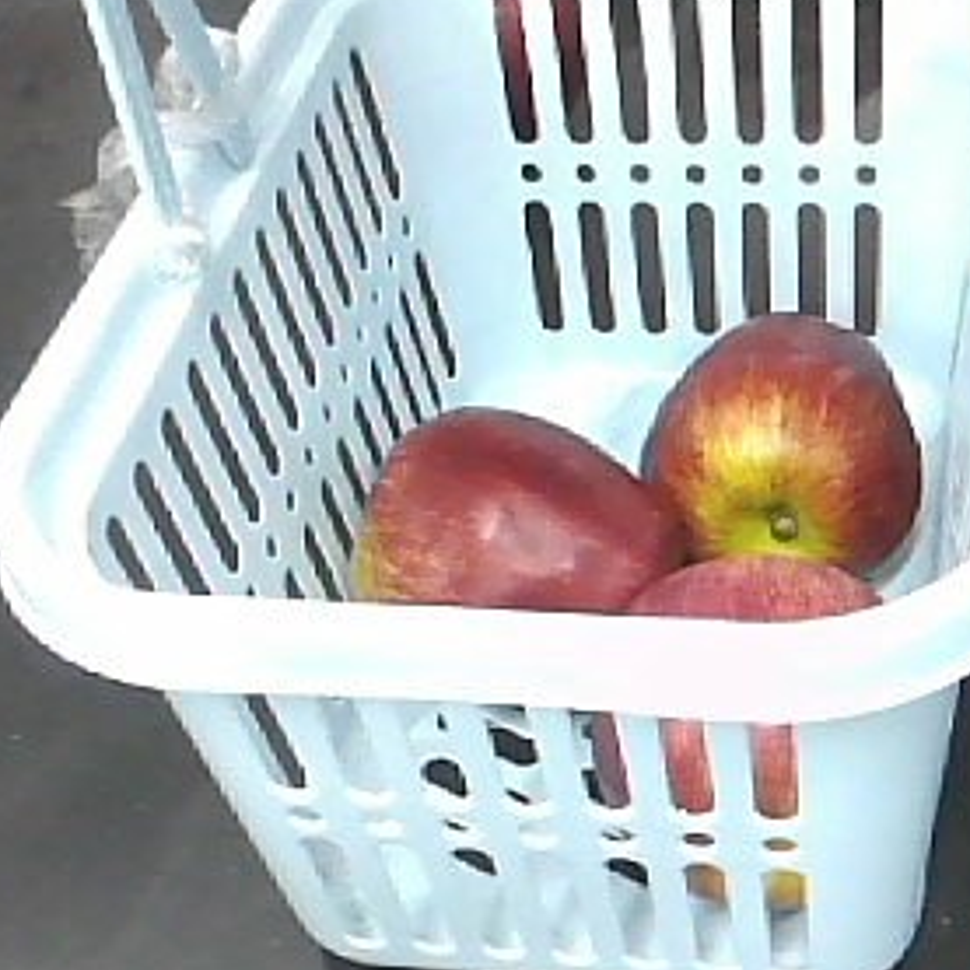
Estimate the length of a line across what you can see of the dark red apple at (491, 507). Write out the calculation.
True span ≈ 7.5 cm
Edges: (368, 500), (676, 518)
Apparent span = √((676 - 368)² + (518 - 500)²) = 309 px
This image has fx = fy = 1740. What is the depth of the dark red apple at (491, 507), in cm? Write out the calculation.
Depth = focal length · true span / apparent span = 1740 · 7.5 / 309 = 42.2 cm
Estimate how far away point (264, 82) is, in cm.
41.3
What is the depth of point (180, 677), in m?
0.30
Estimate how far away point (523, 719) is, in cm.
32.4
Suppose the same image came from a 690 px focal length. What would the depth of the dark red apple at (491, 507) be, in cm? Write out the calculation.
Depth = focal length · true span / apparent span = 690 · 7.5 / 309 = 16.7 cm
